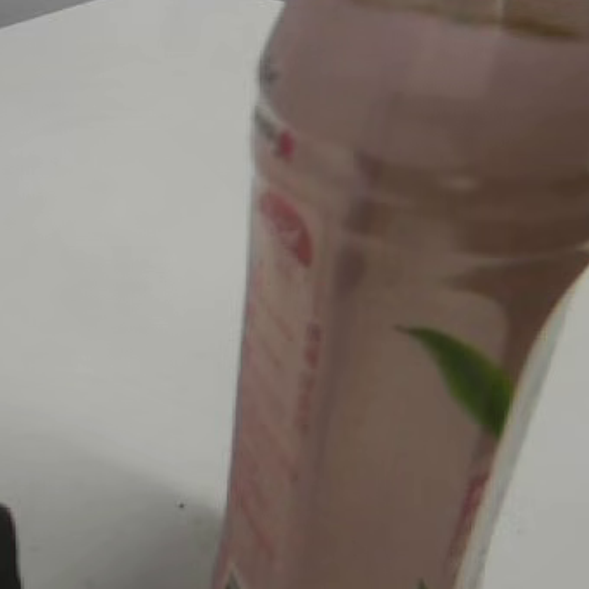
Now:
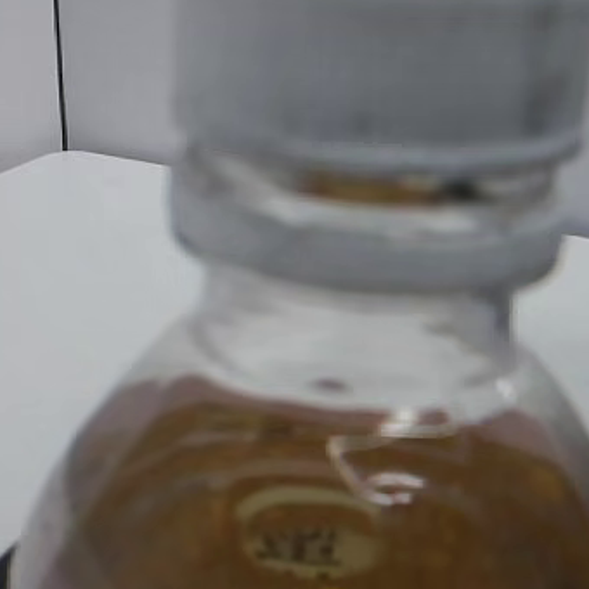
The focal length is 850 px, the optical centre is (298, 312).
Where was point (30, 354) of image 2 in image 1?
[154, 134]
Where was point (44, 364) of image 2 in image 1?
[166, 143]
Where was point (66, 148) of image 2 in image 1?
out of view
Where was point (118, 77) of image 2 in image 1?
out of view
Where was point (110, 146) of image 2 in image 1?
out of view
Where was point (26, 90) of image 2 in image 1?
out of view
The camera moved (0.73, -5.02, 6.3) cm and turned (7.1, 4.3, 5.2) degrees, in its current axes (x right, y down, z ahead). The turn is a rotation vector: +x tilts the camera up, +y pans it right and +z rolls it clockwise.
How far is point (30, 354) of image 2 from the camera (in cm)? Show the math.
In image 1: (154, 134)
Lens distortion: small
Without the rotation = (154, 134) rotated by (-7.1, -4.3, -5.2) degrees = (80, 256)
Shift in y = 256 − 354 = -98 px
Pixels from centre = 256 − 312 = -56 px
Depth = (focal length × move down − pixels from centre × move ahead) ÷ shift = (850 × (-5.02) − (-56) × 6.3) ÷ (-98) = (-4267 − (-352.8)) ÷ (-98) = -3914.2 ÷ (-98) = 39.9 cm
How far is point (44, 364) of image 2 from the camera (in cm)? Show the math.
In image 1: (166, 143)
Lens distortion: small
Without the rotation = (166, 143) rotated by (-7.1, -4.3, -5.2) degrees = (92, 264)
Shift in y = 264 − 364 = -100 px
Pixels from centre = 264 − 312 = -48 px
Depth = (focal length × move down − pixels from centre × move ahead) ÷ shift = (850 × (-5.02) − (-48) × 6.3) ÷ (-100) = (-4267 − (-302.4)) ÷ (-100) = -3964.6 ÷ (-100) = 39.6 cm
